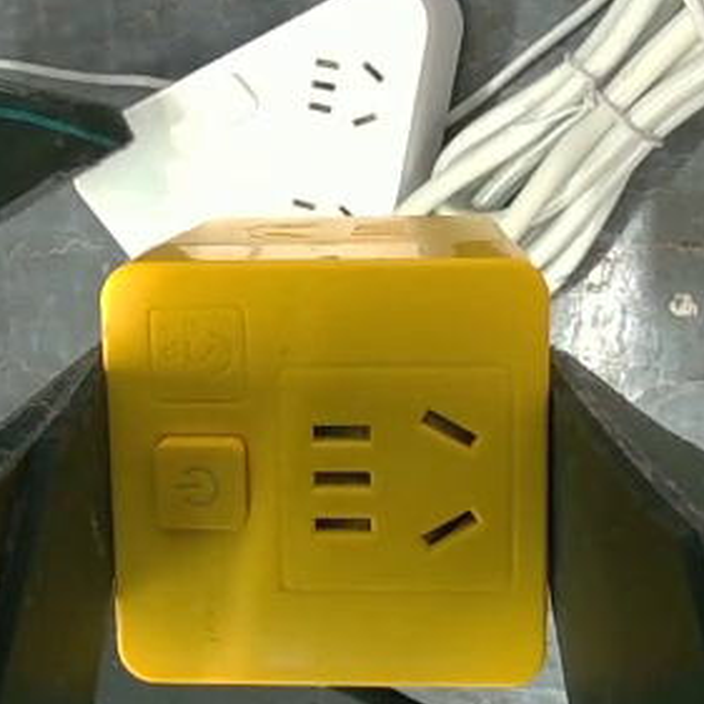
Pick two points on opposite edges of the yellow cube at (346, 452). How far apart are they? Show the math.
True size ≈ 5.6 cm
Endpoints: (111, 452), (544, 452)
Apparent size = 544 - 111 = 433 px
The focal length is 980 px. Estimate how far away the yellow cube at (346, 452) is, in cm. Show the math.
Depth = focal length × true size / apparent size = 980 × 5.6 / 433 = 12.7 cm
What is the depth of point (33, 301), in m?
0.42
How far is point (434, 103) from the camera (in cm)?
28.1
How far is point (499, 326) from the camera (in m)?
0.12
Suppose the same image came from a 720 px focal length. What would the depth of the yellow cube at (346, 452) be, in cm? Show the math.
Depth = focal length × true size / apparent size = 720 × 5.6 / 433 = 9.3 cm
